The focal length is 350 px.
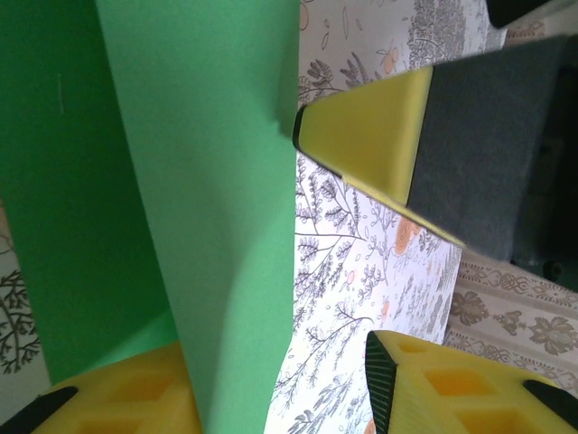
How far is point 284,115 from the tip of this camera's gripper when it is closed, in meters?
0.07

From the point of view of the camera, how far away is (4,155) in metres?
0.07

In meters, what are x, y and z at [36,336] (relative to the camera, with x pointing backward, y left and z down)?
(-0.079, 0.058, 0.027)

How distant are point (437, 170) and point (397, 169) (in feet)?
0.03

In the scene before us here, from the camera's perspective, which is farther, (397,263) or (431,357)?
(397,263)

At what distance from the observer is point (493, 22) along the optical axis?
0.14 m

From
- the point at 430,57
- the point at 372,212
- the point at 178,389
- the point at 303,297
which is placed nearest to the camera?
the point at 178,389

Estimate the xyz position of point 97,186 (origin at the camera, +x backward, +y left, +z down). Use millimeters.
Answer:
(-83, 46, -7)

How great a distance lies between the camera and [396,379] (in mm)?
69

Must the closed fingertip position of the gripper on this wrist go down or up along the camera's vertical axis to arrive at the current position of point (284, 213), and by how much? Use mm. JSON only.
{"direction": "up", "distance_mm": 36}

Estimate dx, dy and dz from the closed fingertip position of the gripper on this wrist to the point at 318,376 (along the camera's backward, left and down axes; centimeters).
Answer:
(-11.8, -1.4, 6.1)

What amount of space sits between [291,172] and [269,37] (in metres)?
0.05

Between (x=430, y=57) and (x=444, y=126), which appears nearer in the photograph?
(x=444, y=126)

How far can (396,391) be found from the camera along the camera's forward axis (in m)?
0.07

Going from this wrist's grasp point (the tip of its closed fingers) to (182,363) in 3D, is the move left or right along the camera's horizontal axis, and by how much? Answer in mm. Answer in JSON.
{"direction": "left", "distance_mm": 24}

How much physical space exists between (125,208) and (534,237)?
11.2cm

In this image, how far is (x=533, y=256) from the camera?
0.328 ft

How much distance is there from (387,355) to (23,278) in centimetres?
8.0

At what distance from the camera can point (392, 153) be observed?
90 mm

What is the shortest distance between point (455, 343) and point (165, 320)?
0.69 m

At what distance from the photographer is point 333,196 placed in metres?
0.18

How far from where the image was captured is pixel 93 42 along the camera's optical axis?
0.250 feet

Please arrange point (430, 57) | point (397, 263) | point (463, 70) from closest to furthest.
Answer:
point (463, 70), point (430, 57), point (397, 263)

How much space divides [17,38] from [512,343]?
743 millimetres

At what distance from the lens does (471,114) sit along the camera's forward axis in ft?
0.29

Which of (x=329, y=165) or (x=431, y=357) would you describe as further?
(x=329, y=165)

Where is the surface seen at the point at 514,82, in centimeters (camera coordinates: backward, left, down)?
(-8.6, -5.5, -3.3)
